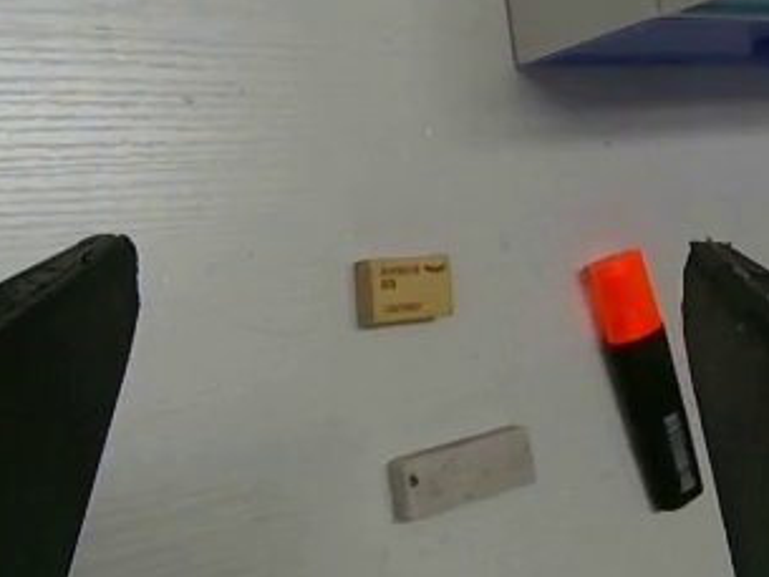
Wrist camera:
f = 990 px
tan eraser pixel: (402, 288)
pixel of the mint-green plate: Not in the image
